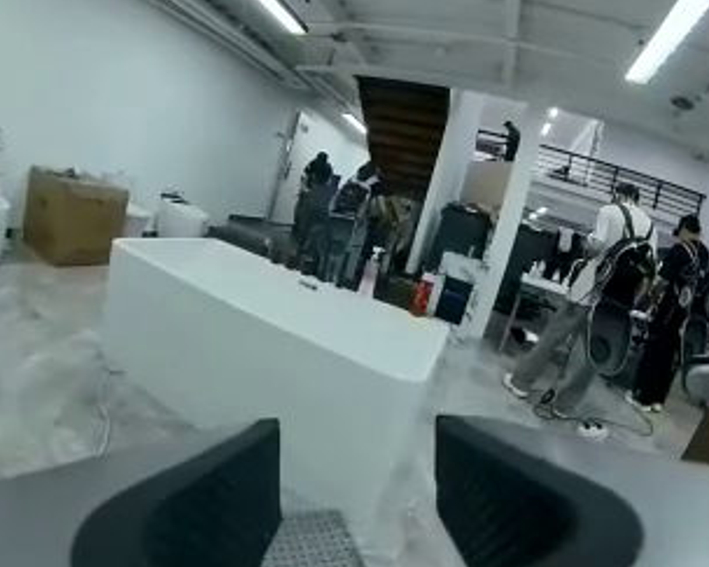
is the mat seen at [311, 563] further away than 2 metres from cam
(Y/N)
N
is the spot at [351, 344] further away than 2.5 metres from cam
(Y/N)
N
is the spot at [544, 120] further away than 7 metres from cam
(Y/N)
N
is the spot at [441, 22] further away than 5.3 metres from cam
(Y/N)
N
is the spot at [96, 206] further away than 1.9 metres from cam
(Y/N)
Y
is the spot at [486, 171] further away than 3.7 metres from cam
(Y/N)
Y
